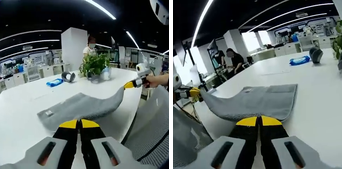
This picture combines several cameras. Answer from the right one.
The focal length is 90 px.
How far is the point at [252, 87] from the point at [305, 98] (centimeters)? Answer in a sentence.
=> Measured in 3D, the distance from the point at [252, 87] to the point at [305, 98] is 33.7 cm.
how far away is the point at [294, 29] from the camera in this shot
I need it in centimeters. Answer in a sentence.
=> The depth of the point at [294, 29] is 462.2 cm.
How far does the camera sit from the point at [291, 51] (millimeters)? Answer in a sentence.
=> The camera is separated from the point at [291, 51] by 2500 mm.
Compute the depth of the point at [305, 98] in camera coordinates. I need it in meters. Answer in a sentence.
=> The distance between the lens and the point at [305, 98] is 0.285 m.
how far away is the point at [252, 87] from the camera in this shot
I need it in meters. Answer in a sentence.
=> The distance from the camera to the point at [252, 87] is 0.545 m.
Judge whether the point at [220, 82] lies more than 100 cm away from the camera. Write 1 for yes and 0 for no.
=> 1
